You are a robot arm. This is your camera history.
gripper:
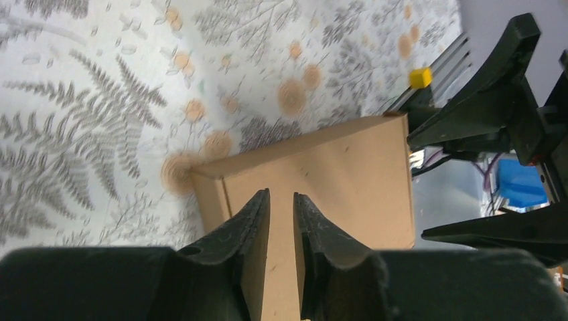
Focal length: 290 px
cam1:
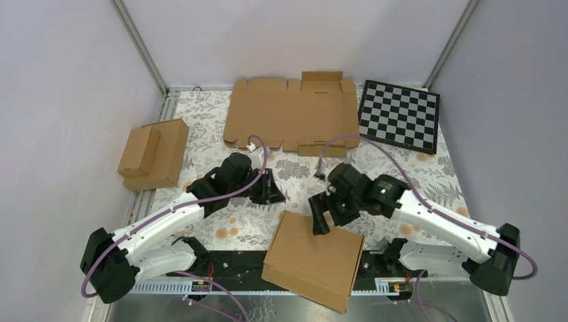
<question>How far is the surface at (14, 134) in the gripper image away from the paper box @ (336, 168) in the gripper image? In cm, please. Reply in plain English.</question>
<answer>The surface at (14, 134) in the gripper image and the paper box @ (336, 168) in the gripper image are 25.0 cm apart.</answer>
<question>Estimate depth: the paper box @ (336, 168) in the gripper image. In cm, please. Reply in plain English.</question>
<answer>The depth of the paper box @ (336, 168) in the gripper image is 28.9 cm.</answer>
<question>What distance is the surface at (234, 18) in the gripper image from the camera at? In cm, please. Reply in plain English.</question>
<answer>The surface at (234, 18) in the gripper image has a depth from the camera of 27.3 cm.</answer>
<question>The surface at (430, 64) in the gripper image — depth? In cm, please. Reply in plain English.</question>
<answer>Relative to the camera, the surface at (430, 64) in the gripper image sits at a depth of 52.9 cm.</answer>
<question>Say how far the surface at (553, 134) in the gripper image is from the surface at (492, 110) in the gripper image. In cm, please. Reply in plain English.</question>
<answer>From the surface at (553, 134) in the gripper image to the surface at (492, 110) in the gripper image it is 4.5 cm.</answer>
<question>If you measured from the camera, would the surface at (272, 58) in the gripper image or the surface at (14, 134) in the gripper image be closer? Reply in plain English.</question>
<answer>Comparing the surface at (272, 58) in the gripper image with the surface at (14, 134) in the gripper image, the nearer to the camera is the surface at (14, 134) in the gripper image.</answer>
